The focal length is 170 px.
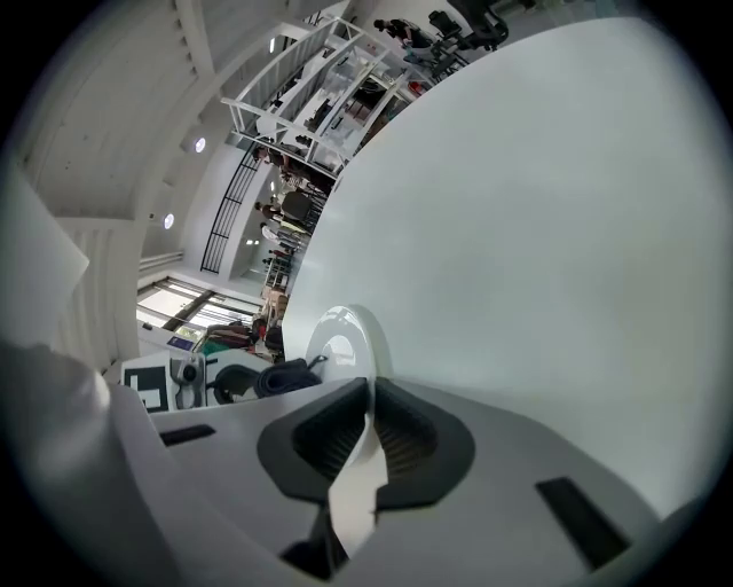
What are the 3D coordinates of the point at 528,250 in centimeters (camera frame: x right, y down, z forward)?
(8.4, -2.2, 7.1)

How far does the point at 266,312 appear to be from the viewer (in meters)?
2.95

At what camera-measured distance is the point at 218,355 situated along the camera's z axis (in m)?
0.17

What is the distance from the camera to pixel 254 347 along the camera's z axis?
2.67 m

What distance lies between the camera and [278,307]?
296.7cm

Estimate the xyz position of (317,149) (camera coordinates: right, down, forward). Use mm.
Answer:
(-603, -1656, 1629)

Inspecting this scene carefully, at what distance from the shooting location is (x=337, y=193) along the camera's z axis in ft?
1.55

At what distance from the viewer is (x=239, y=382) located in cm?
17.9

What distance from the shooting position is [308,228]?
123.53 inches

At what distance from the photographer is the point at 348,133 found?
149.9cm
